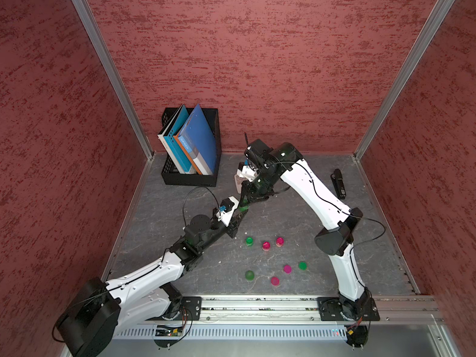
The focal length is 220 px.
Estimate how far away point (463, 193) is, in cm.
67.5
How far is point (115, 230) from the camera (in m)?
0.96
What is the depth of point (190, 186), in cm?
108.7
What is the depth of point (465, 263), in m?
0.66
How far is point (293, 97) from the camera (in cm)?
99.1
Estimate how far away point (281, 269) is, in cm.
84.0
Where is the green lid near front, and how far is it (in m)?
(250, 275), 0.826 m
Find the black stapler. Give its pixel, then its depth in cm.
(337, 177), 110.1 cm
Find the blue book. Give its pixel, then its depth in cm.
(196, 135), 92.4 cm
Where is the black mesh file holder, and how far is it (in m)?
(171, 175), 1.097 m
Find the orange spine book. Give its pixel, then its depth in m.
(198, 171), 1.020 m
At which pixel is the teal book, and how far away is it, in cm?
(170, 140), 88.8 cm
